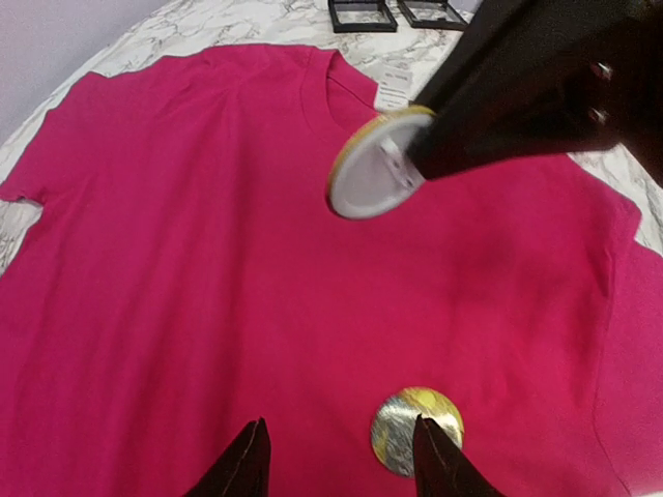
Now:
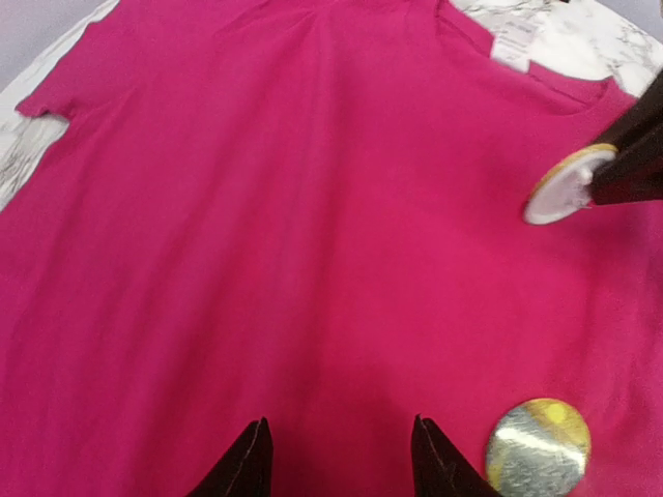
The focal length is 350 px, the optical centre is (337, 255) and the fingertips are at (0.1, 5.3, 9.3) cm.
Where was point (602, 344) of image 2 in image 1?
[466, 343]
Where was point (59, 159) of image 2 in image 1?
[39, 239]
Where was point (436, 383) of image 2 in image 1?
[325, 384]
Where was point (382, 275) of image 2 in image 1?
[278, 307]
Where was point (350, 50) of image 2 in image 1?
[255, 122]
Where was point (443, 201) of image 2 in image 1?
[324, 244]
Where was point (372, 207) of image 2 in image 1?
[269, 255]
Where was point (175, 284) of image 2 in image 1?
[134, 331]
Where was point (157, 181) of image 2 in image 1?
[115, 252]
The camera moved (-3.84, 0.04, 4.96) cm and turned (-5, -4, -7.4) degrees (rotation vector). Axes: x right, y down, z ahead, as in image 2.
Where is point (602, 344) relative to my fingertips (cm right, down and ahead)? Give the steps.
Match in image 1: (466, 343)
Lens distortion: too large to triangulate
Depth by eye ≈ 11.6 cm
Right of the camera ≈ 11.2 cm
Down from the camera ≈ 3.8 cm
Offset = (right, down, depth) - fingertips = (11.2, 3.8, 11.6) - (0.1, 5.3, 9.3) = (11.1, -1.5, 2.3) cm
Between the fingers? no
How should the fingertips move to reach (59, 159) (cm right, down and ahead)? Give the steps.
Match in image 1: (39, 239)
Lens distortion: too large to triangulate
Depth by eye ≈ 16.3 cm
Right of the camera ≈ -17.2 cm
Down from the camera ≈ -5.9 cm
Offset = (right, down, depth) - fingertips = (-17.2, -5.9, 16.3) - (0.1, 5.3, 9.3) = (-17.3, -11.2, 7.0) cm
Between the fingers? no
